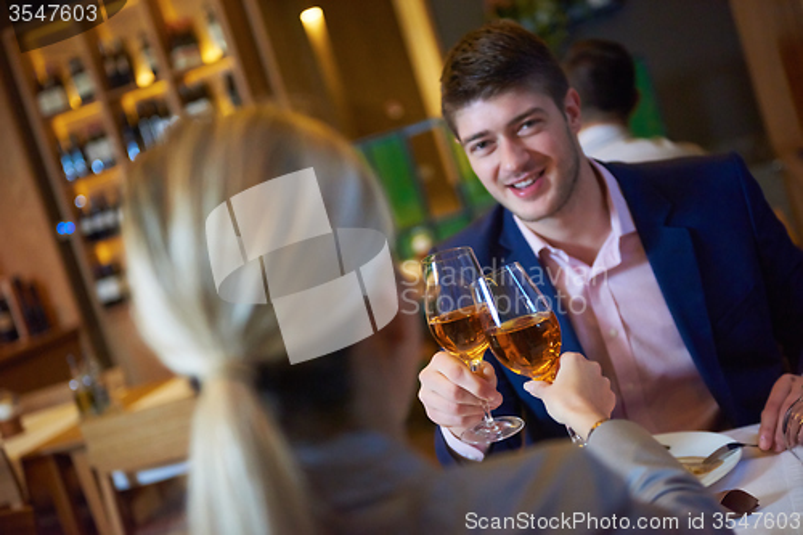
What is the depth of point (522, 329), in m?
0.83
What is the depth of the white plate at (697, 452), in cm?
85.9
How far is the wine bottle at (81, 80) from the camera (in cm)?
377.9
